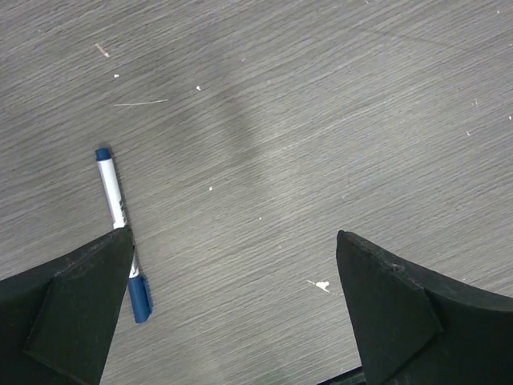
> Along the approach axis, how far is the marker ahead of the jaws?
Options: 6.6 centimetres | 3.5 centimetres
3.5 centimetres
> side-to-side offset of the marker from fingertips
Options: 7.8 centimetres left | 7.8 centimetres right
7.8 centimetres left
